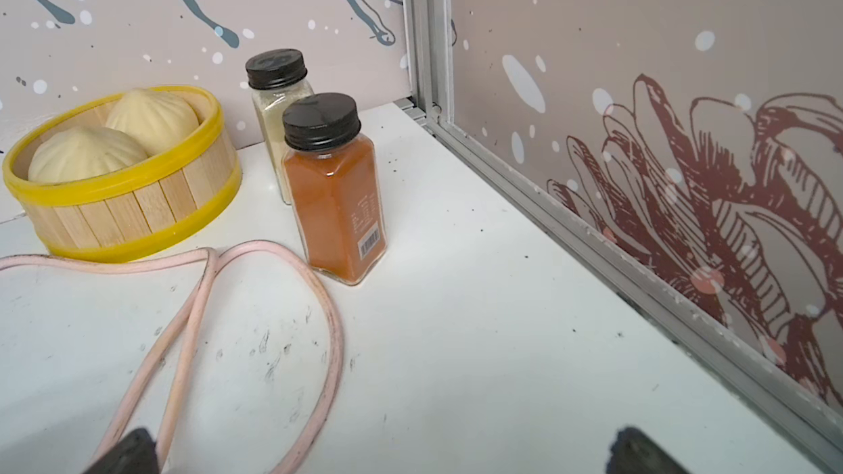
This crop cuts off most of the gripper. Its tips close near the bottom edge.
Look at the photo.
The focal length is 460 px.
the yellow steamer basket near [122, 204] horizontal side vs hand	left
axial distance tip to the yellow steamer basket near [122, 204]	21.2 cm
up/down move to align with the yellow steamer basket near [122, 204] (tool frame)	down: 6.0 cm
